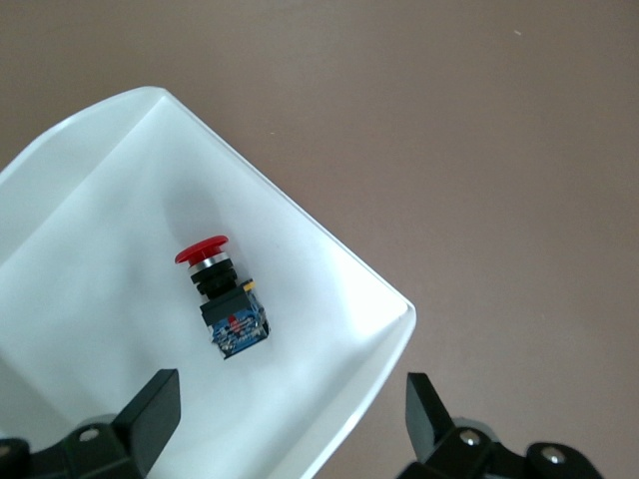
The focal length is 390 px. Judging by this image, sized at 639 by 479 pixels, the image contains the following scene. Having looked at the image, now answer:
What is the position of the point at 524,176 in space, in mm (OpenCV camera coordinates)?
(227, -73, 431)

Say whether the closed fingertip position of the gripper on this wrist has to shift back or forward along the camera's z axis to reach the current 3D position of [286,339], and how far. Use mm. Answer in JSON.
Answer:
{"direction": "forward", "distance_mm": 126}

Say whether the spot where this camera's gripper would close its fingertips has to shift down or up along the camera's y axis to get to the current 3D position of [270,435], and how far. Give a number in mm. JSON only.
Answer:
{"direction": "down", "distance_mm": 84}

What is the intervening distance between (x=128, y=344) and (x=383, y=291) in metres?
0.197

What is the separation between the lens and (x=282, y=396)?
0.940ft

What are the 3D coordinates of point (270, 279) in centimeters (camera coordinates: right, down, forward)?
(-3.9, 2.9, 29.3)

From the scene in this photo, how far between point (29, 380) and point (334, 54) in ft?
1.394

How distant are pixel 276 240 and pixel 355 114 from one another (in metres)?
0.215

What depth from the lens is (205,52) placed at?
0.443m

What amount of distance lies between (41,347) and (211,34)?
14.40 inches

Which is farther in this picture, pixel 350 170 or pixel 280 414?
pixel 350 170

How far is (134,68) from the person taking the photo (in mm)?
442

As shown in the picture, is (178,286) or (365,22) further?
(365,22)

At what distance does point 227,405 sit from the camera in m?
0.286

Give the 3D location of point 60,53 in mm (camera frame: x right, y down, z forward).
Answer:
(-304, -218, 444)

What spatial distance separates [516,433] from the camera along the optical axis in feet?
1.368

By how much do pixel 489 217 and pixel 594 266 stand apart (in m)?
0.128

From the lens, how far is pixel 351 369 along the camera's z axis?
0.286 m

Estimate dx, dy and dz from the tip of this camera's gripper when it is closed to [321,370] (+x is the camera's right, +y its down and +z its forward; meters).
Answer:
(0.011, 0.037, 0.125)

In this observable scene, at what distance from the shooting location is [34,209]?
0.279m

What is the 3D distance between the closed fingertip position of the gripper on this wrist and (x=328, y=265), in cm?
13.7

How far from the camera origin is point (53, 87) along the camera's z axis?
44.2 centimetres

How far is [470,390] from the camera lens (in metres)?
0.420

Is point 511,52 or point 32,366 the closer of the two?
point 32,366

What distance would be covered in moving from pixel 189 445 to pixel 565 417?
1.279 feet
